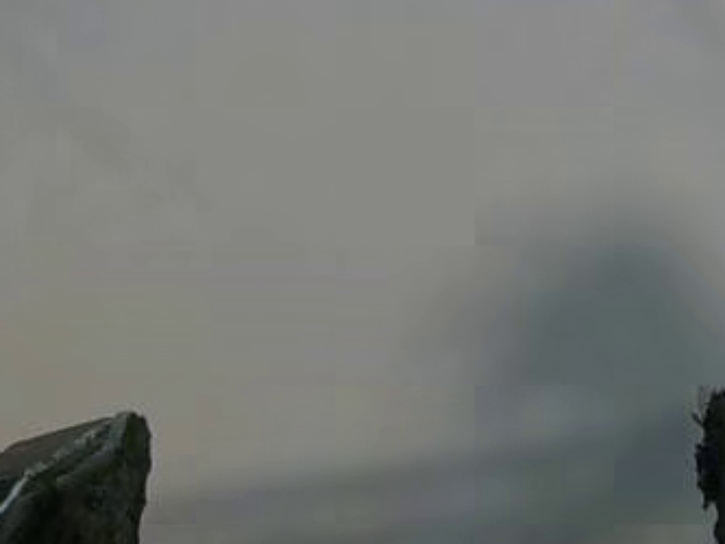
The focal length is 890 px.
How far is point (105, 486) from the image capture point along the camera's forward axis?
8.8 cm

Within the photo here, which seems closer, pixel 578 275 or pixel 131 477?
pixel 131 477

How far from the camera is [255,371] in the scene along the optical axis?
32.2cm

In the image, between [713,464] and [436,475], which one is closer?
[713,464]

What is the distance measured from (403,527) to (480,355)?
7.5cm

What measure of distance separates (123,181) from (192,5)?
9.4cm

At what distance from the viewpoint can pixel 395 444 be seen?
31.4 cm

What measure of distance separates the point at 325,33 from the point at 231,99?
0.053 metres

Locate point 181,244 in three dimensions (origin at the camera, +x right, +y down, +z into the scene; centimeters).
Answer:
(-7.1, -1.0, 34.4)

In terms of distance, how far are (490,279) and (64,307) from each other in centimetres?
16.4

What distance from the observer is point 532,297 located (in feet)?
1.120

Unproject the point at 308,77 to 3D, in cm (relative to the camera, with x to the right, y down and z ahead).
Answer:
(-2.3, -8.2, 38.1)

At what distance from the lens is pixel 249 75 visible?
14.99 inches

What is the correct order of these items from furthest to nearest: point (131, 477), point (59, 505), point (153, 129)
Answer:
point (153, 129)
point (131, 477)
point (59, 505)

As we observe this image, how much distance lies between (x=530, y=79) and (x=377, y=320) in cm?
13.2

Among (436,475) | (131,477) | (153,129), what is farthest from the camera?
(153,129)

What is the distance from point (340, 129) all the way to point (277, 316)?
8.8 cm

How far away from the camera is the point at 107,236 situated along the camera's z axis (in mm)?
344

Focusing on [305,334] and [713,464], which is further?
[305,334]

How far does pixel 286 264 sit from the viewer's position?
342 mm

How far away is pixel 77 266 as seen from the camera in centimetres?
33.8

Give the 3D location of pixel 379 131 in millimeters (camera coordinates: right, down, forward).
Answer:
(7, -57, 371)

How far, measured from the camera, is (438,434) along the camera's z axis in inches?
12.46
